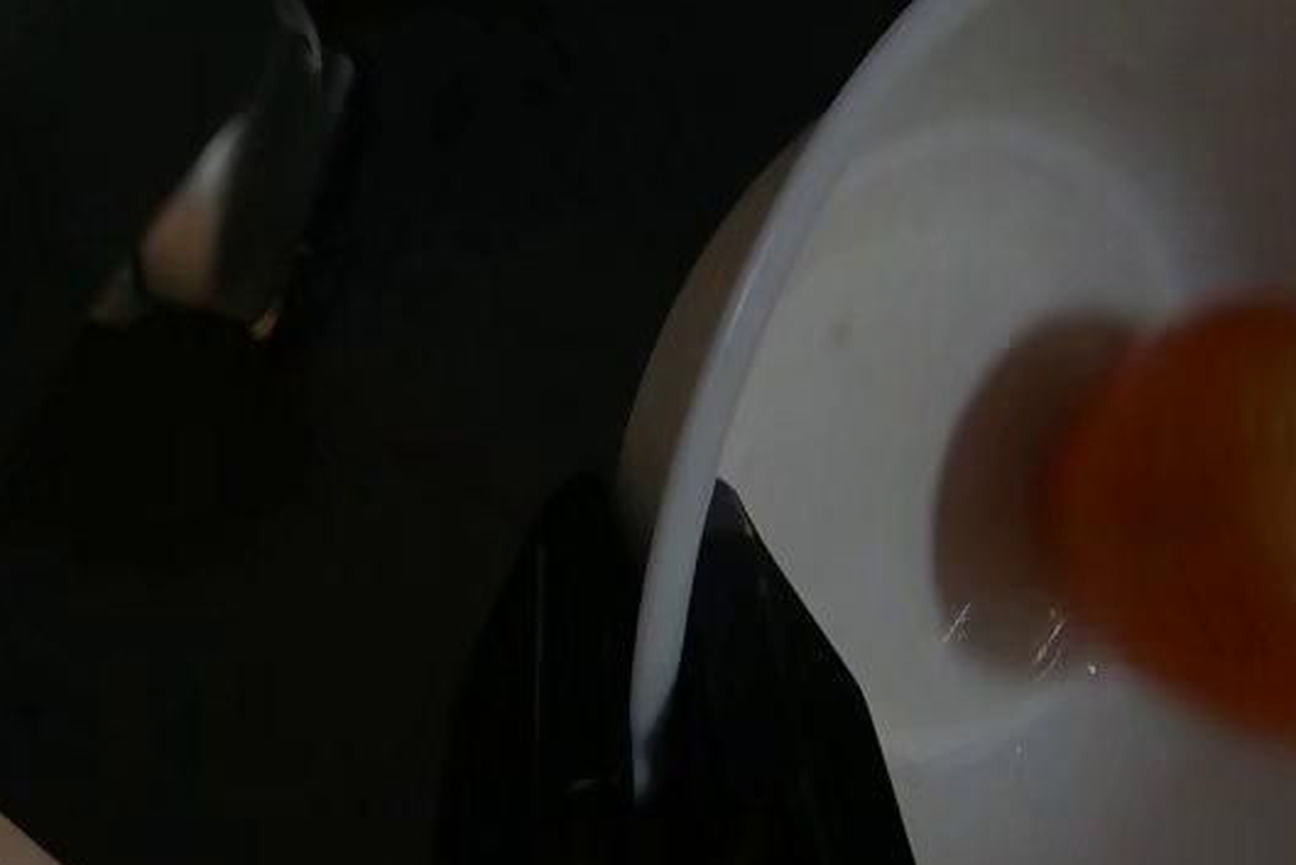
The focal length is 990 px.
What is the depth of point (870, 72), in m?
0.074
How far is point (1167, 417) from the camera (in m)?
0.131
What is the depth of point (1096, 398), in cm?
14.3
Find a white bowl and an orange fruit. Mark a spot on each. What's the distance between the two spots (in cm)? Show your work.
White bowl: at (1069, 155), depth ≈ 13.5 cm
Orange fruit: at (1184, 491), depth ≈ 12.6 cm
Gap in the image plane ≈ 4.6 cm
Depth gap = 13.5 - 12.6 = 0.9 cm
Distance = √(gap in the image plane² + depth gap²) = √(4.6² + 0.9²) = 4.7 cm
